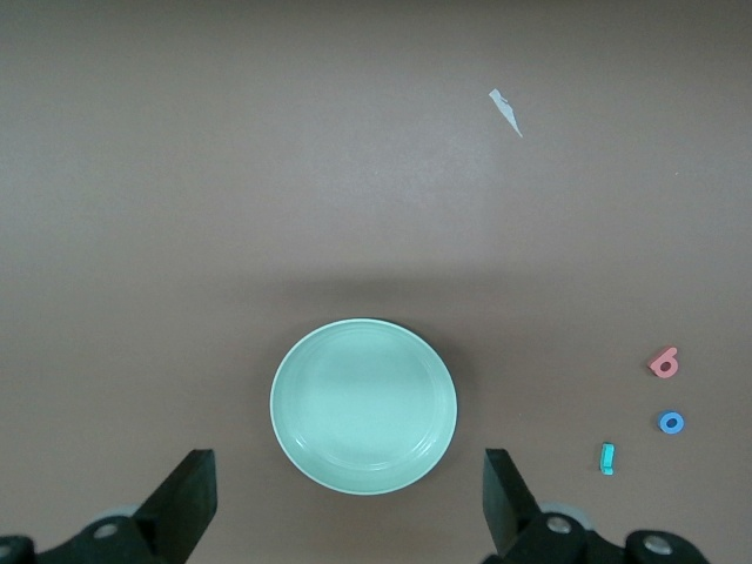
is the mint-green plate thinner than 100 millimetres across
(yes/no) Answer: no
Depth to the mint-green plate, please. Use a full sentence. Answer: The range from the camera to the mint-green plate is 500 millimetres.
